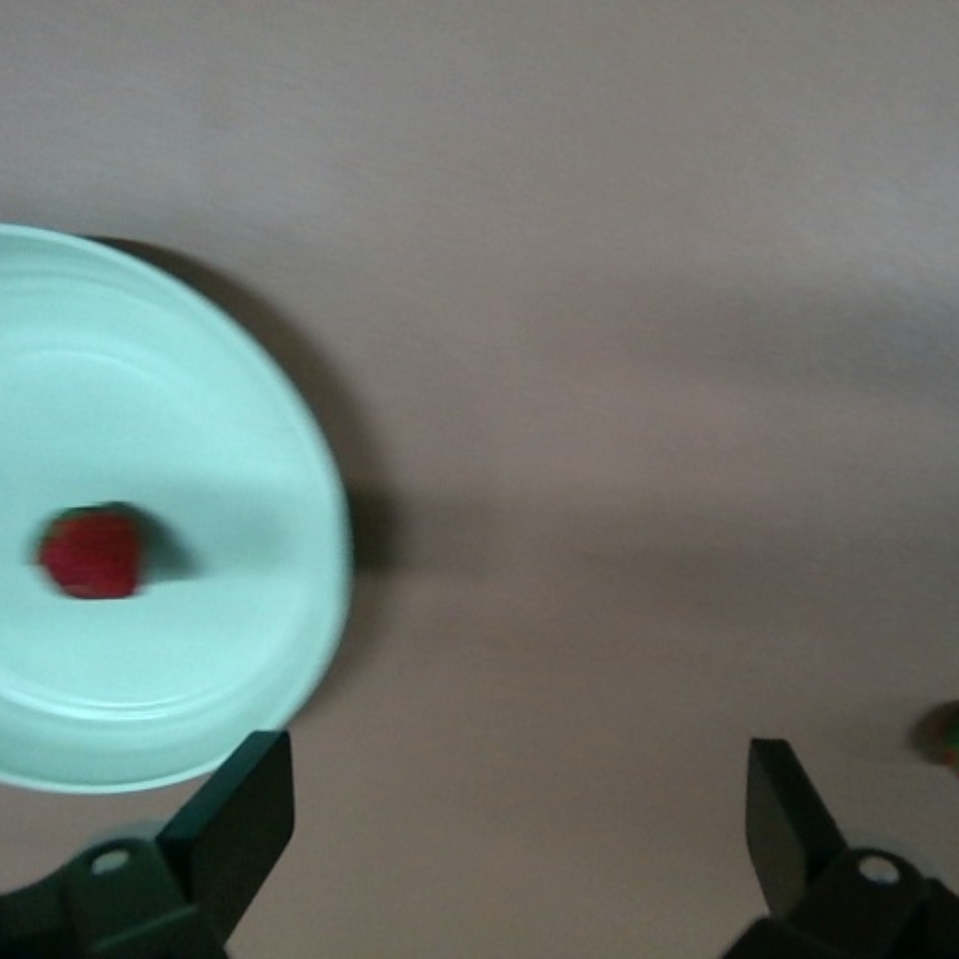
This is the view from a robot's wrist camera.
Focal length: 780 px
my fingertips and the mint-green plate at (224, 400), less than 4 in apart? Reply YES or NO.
NO.
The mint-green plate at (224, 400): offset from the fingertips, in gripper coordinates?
4.2 in to the left, then 3.3 in up, then 4.1 in forward.
